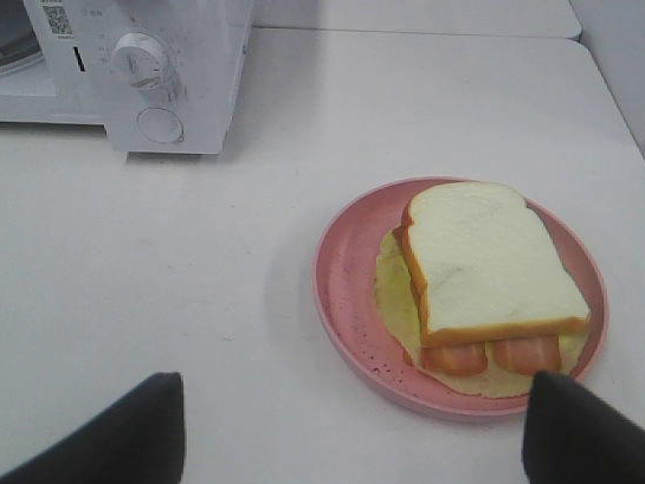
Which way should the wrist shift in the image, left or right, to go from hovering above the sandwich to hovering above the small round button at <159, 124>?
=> left
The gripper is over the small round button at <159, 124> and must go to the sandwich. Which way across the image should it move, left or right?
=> right
